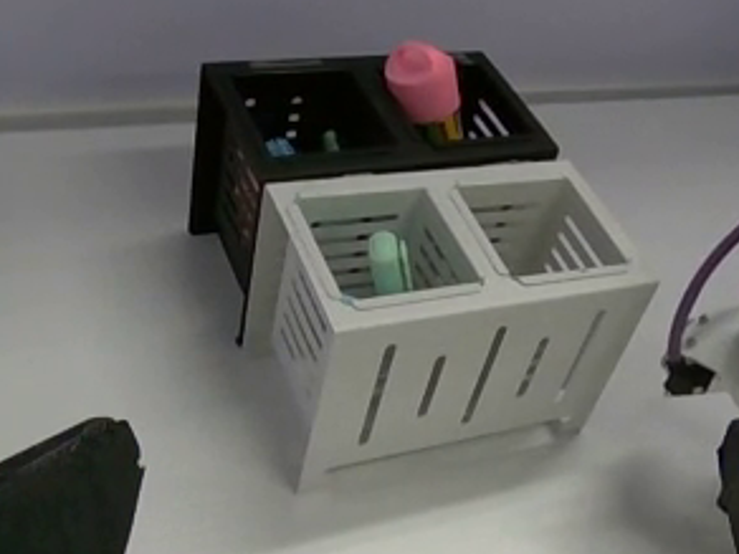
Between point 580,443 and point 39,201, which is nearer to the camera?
point 580,443

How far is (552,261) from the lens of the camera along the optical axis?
587 millimetres

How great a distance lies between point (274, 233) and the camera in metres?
0.523

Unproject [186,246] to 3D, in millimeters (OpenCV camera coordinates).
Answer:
(-118, -19, 659)

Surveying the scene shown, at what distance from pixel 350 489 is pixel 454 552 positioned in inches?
2.62

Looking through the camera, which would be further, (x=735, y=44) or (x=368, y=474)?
(x=735, y=44)

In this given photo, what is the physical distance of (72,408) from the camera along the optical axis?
55.1 cm

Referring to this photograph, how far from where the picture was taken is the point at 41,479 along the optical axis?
4.79 inches

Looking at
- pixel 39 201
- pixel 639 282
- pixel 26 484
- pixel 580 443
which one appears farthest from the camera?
pixel 39 201

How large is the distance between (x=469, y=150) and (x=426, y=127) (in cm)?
4.4

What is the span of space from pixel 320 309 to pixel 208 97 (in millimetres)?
185

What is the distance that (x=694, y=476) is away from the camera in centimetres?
59.3

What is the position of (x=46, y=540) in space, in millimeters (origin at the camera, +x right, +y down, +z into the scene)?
(-39, 32, 122)

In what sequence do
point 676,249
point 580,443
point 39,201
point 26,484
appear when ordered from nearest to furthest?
point 26,484 → point 580,443 → point 39,201 → point 676,249

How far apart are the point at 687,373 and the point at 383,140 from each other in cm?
21.6

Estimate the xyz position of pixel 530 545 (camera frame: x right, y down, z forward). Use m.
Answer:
(0.089, 0.149, 0.537)

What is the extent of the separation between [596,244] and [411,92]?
0.141 metres

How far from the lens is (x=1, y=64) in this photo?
0.724 meters

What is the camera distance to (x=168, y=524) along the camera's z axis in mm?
509

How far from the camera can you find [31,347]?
1.893 ft

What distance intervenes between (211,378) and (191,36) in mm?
298

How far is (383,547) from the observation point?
1.707ft

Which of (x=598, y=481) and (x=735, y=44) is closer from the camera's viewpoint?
(x=598, y=481)
